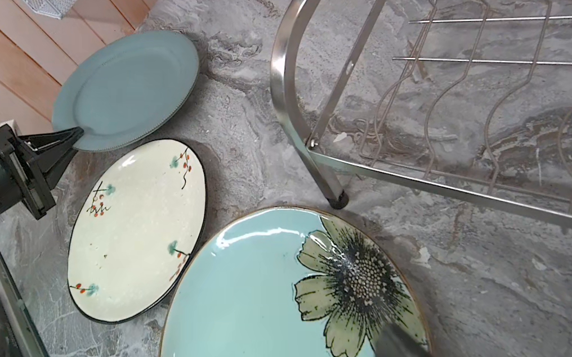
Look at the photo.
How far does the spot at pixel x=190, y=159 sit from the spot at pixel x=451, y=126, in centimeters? 24.9 centimeters
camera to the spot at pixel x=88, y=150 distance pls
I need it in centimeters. 43.2 centimeters
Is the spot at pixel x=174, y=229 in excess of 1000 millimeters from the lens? no
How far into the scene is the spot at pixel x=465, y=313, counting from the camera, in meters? 0.280 meters
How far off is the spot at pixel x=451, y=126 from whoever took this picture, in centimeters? 34.1 centimeters
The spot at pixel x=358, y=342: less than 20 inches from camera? yes
